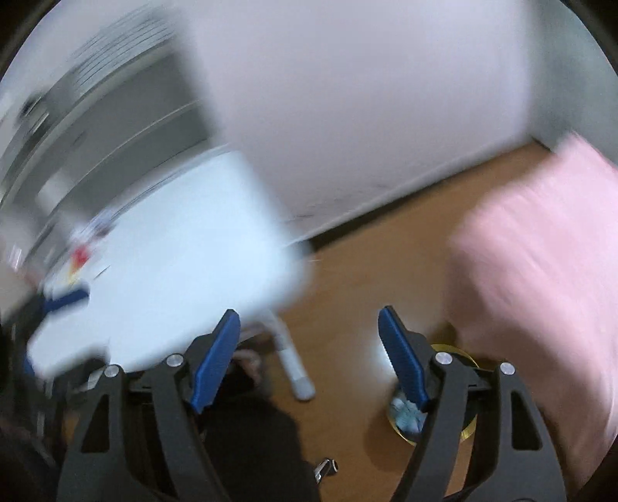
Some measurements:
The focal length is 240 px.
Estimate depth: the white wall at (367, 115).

Approx. 74.5 centimeters

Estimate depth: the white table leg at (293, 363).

Approx. 71.2 centimeters

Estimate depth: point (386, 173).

Approx. 95.0 centimeters

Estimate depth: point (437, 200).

Approx. 108.7 centimeters

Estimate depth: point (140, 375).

Approx. 6.1 centimeters

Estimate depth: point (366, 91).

Approx. 68.1 centimeters

